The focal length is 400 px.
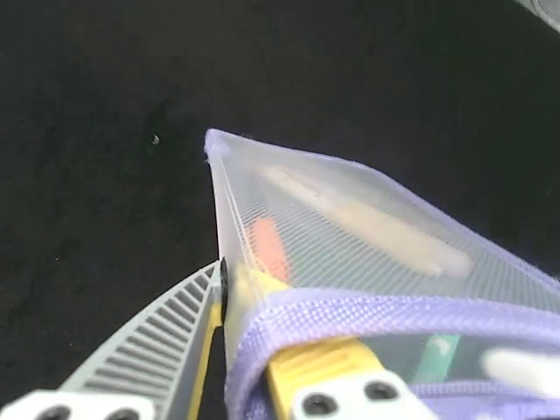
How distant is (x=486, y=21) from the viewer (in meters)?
0.31

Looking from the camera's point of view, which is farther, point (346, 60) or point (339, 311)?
point (346, 60)

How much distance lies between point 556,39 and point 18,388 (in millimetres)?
464

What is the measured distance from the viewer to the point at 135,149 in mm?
271

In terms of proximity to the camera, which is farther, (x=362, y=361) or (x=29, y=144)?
(x=29, y=144)

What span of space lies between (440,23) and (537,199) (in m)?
0.15

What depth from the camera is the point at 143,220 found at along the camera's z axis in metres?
0.27

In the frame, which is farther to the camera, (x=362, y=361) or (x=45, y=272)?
(x=45, y=272)

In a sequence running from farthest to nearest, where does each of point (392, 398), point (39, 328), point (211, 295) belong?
point (39, 328) > point (211, 295) > point (392, 398)

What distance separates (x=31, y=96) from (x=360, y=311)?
26.7 cm

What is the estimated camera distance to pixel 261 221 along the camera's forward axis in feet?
0.63

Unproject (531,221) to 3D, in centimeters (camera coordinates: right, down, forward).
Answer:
(19.8, 1.3, 30.3)

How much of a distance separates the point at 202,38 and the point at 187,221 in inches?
5.10

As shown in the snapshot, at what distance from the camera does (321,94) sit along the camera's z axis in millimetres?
287

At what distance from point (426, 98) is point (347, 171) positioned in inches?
3.45

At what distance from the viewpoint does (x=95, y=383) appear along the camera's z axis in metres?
0.08

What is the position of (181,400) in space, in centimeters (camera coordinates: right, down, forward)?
(-1.9, 4.1, 8.3)

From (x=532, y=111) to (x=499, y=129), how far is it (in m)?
0.03

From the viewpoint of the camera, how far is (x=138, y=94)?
0.27 m

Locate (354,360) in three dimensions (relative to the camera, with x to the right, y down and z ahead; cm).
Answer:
(1.8, 3.3, 8.6)

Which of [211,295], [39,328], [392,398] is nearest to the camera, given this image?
[392,398]

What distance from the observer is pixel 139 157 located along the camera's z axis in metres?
0.27

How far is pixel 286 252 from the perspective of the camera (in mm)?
176
